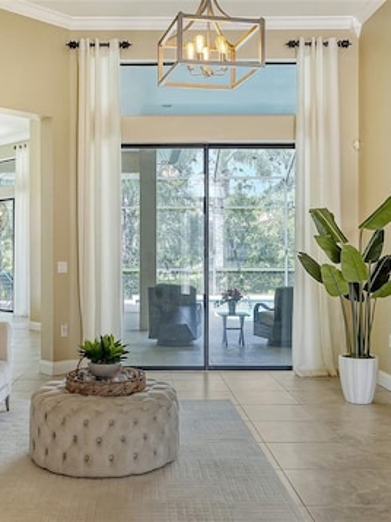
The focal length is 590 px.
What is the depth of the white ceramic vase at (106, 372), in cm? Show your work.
Edges: (87, 369), (120, 370)
Physical size ≈ 21.7 cm
Apparent size = √((120 − 87)² + (370 − 369)²) = 33 px
Distance = focal length × physical size / apparent size = 590 × 21.7 / 33 = 388.0 cm
